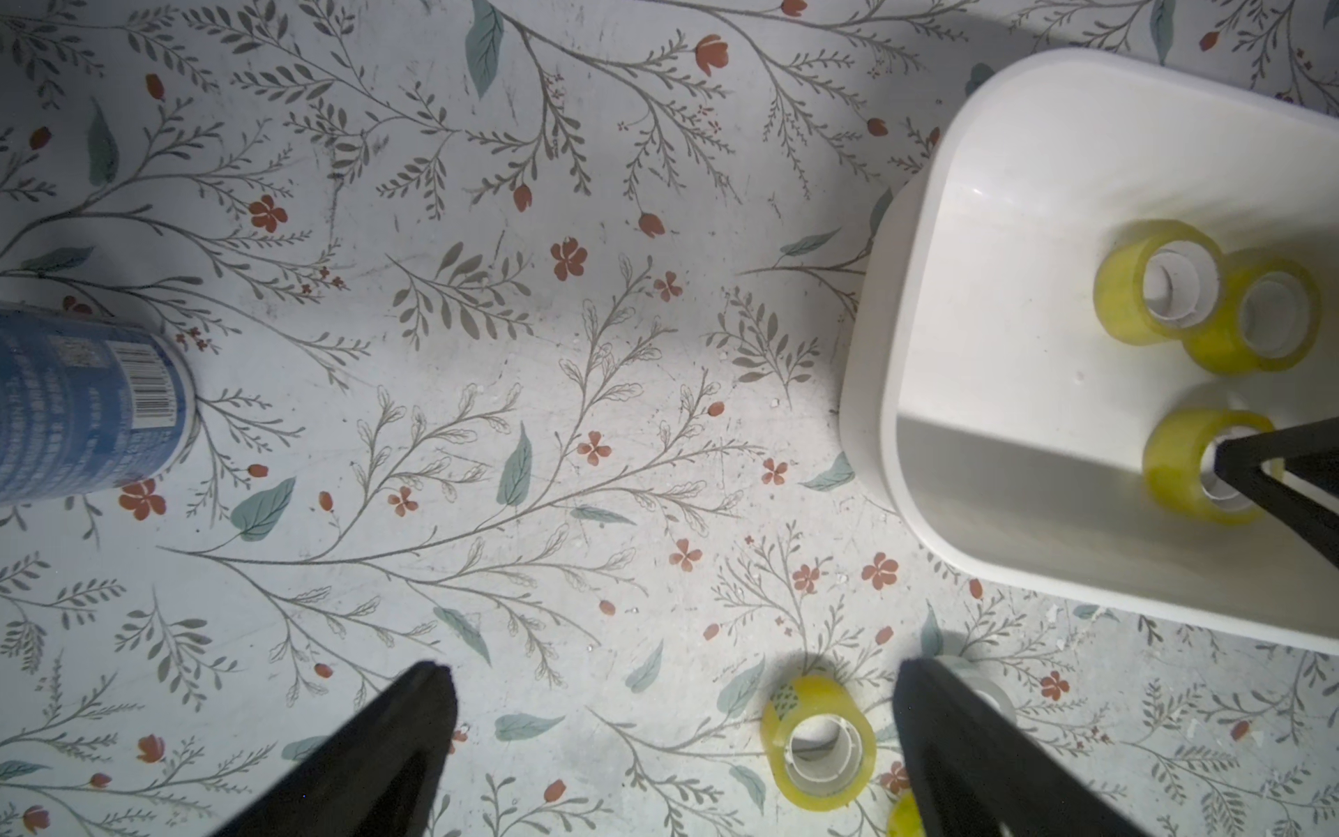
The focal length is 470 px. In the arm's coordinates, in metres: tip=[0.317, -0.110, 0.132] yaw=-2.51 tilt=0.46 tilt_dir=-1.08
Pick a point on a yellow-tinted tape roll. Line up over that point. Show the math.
Yellow-tinted tape roll: pixel (820, 782)
Where the gripper would land: (649, 528)
Gap right in the picture ~ 0.079 m
Gap up in the picture ~ -0.109 m
Picture right, in the arm's axes = (cos(yaw), sin(yaw)) = (cos(-2.51), sin(-2.51)) = (-0.807, -0.590)
Picture up, in the arm's axes = (-sin(yaw), cos(yaw)) = (0.590, -0.807)
Move = gap right * picture right + gap up * picture up = 0.079 * (-0.807, -0.590) + (-0.109) * (0.590, -0.807) = (-0.128, 0.041) m
Target = tip + move = (0.317, -0.110) + (-0.128, 0.041) = (0.189, -0.069) m
Length of the move = sqrt((-0.128)**2 + 0.041**2) = 0.134 m
Lined up to begin with (within 0.02 m)? 0.134 >= 0.02, so no
